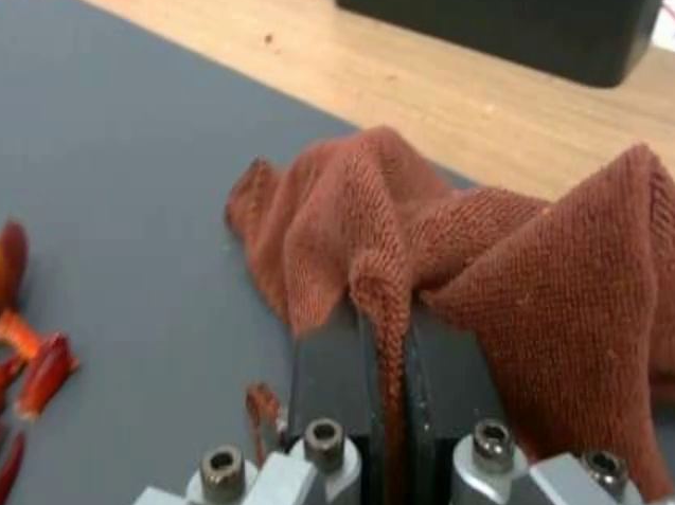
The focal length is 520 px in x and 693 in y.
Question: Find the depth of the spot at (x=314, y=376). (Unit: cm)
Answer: approx. 10 centimeters

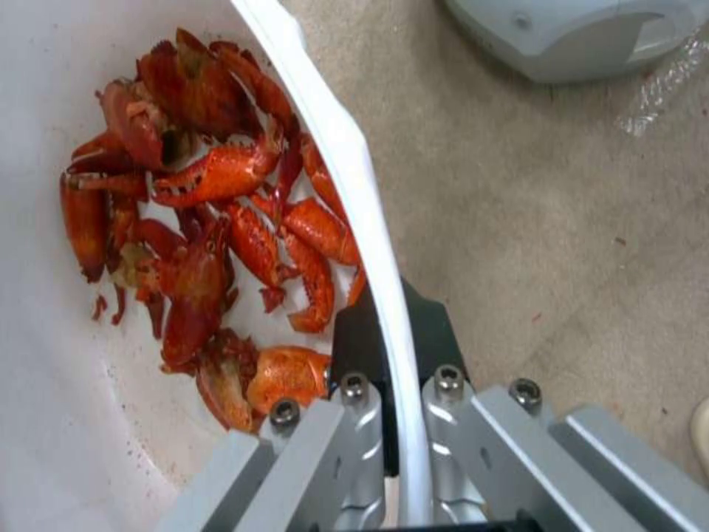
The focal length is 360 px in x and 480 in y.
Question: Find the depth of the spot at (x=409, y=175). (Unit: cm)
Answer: approx. 79 centimeters

